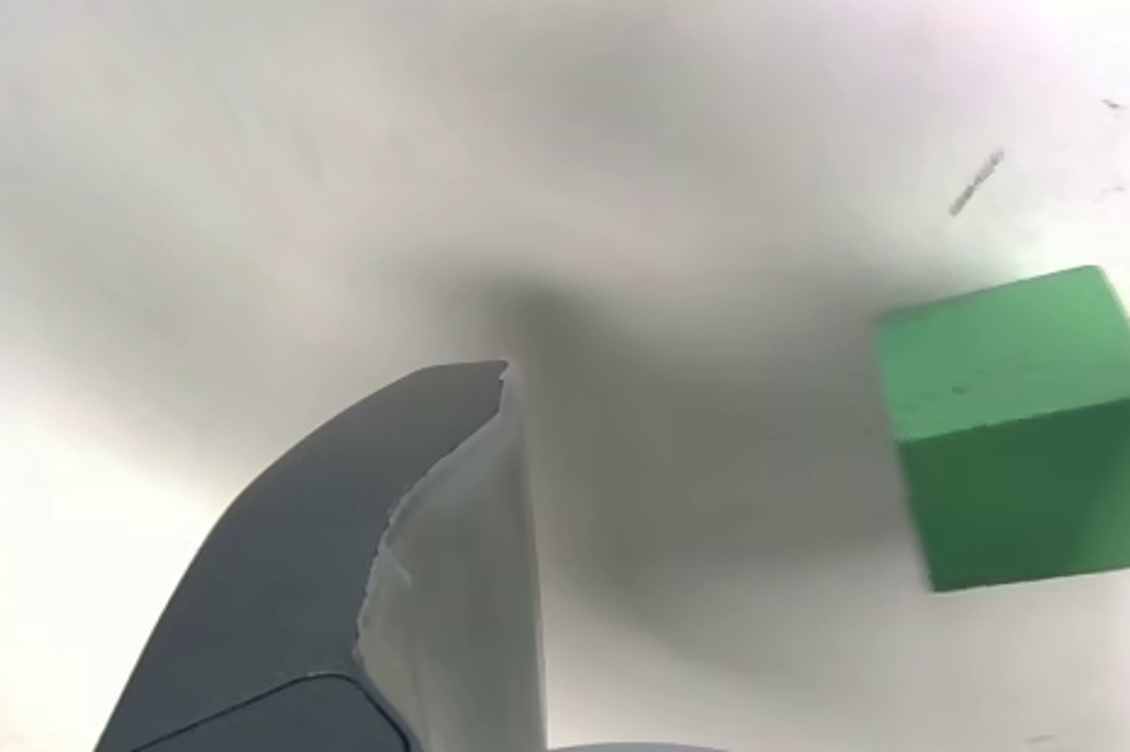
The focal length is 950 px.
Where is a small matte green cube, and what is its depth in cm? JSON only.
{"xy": [1024, 395], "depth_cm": 14.9}
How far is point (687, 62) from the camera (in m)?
0.164
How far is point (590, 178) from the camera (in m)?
0.180
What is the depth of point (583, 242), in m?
0.189
